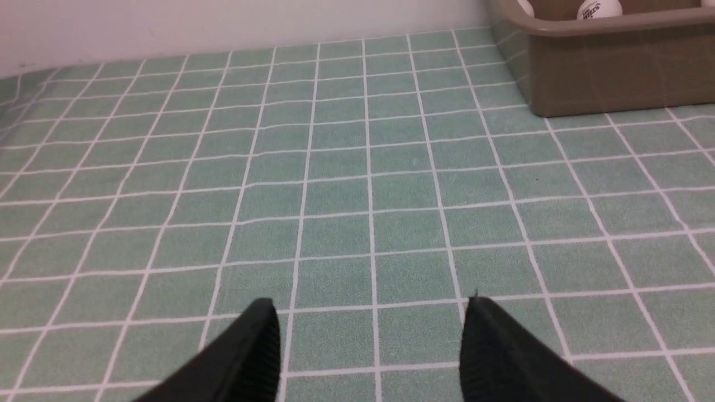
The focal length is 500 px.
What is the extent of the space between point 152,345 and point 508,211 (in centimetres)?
23.2

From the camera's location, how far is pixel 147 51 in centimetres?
56.6

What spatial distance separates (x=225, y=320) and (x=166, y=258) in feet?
0.232

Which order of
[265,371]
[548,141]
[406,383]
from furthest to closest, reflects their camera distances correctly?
[548,141], [406,383], [265,371]

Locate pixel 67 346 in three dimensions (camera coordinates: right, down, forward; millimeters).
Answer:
(-164, 78, 285)

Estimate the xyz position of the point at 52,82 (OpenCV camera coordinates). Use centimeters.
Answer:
(-32.6, -13.3, 53.8)

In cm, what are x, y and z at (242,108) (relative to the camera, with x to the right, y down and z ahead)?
(-10.9, -9.2, 46.7)

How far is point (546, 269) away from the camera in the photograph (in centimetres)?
29.8

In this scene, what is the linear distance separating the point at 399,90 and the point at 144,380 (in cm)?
32.0

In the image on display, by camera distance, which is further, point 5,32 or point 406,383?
point 5,32

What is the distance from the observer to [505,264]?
30.2 cm

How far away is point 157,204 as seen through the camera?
1.219ft

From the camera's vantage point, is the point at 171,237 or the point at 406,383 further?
the point at 171,237

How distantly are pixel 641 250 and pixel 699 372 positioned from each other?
0.260 ft

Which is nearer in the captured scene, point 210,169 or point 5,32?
point 210,169

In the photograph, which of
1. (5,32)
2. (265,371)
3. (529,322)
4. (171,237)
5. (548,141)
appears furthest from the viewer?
(5,32)

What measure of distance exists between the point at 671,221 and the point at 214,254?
29.1 cm

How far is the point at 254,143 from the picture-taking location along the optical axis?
0.421 metres

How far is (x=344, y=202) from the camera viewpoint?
1.166 ft

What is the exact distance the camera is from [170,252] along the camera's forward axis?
1.095 feet

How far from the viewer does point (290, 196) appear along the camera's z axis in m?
0.365

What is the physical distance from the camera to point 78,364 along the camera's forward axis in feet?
0.903

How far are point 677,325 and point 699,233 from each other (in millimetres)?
76
